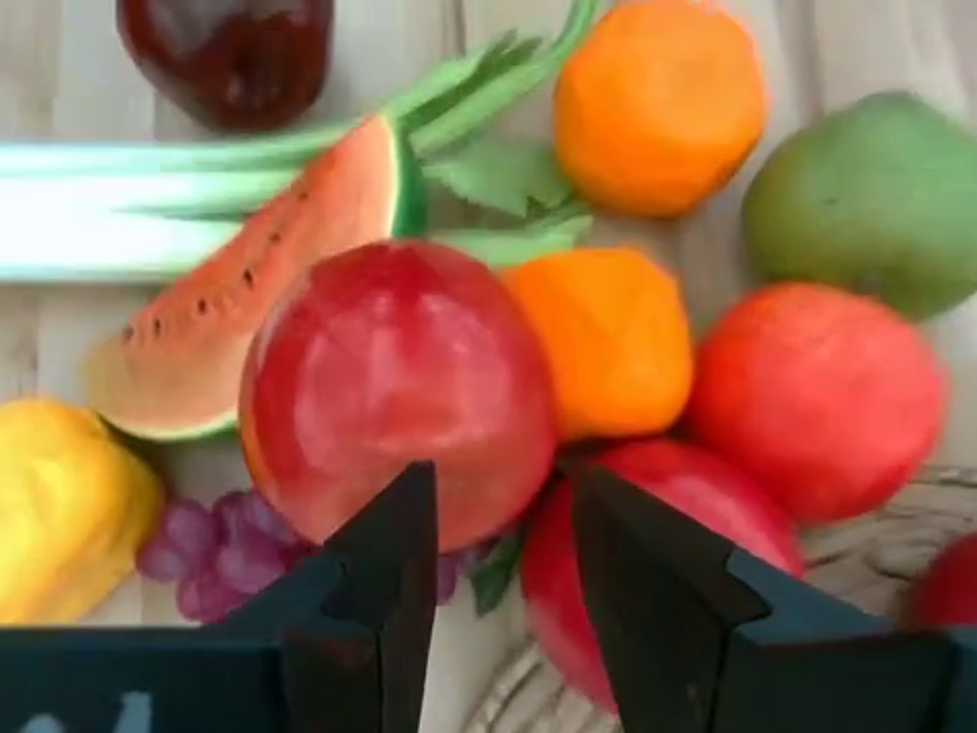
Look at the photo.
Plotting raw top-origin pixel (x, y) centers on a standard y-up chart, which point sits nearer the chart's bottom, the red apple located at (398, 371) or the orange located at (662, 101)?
The orange
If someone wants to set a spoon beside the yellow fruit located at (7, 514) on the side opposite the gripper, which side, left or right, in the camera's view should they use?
Left
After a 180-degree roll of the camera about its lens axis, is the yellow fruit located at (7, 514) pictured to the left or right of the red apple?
Right
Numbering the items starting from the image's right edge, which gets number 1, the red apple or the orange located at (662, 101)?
The orange
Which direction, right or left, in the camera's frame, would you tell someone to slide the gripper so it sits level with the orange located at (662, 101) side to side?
Right
